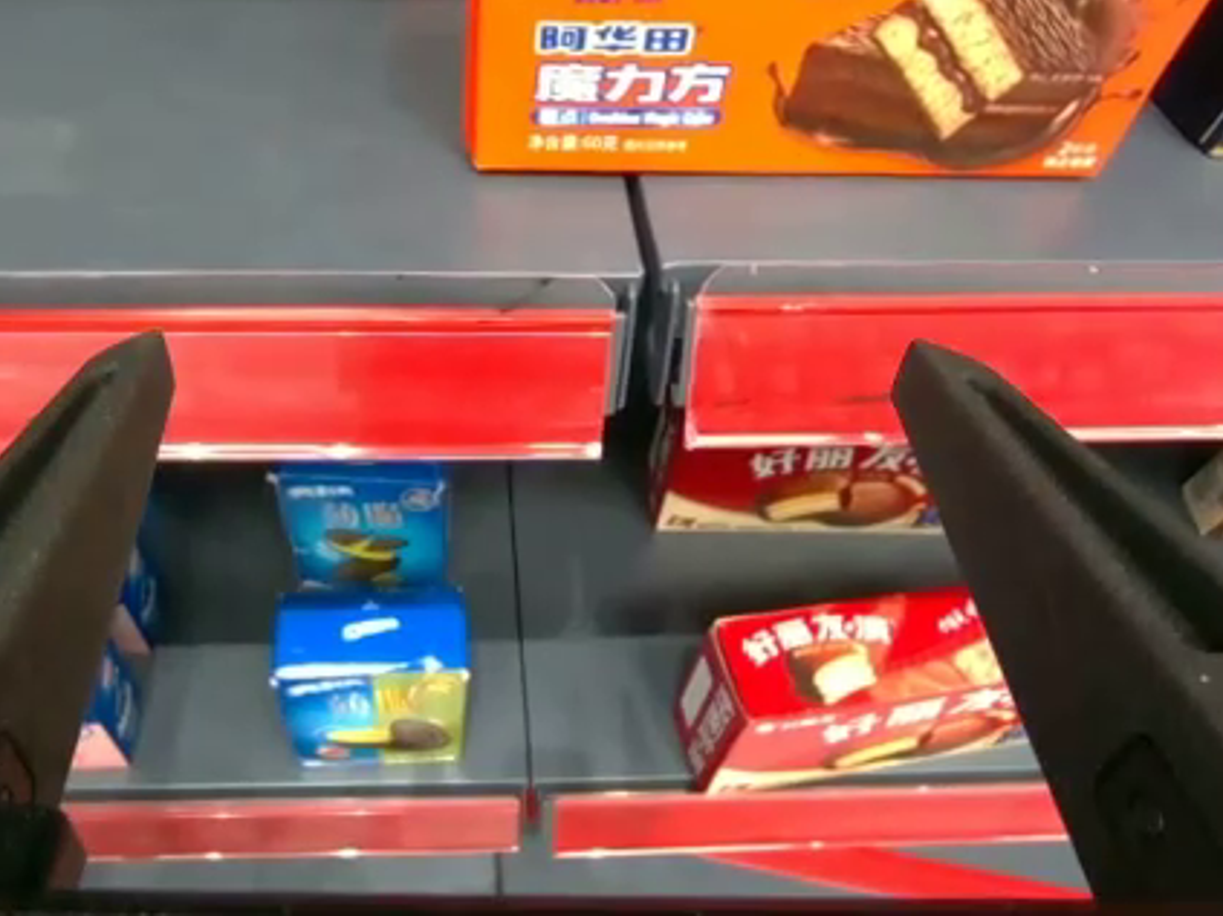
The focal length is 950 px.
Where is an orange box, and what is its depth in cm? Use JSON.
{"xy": [825, 21], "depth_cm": 23.2}
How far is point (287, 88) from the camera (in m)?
0.290
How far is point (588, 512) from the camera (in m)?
0.678
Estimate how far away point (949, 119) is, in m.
0.253
